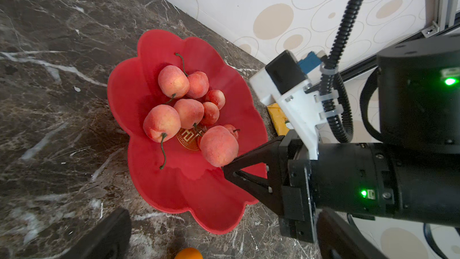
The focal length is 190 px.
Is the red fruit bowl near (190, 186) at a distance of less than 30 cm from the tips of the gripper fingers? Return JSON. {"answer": true}
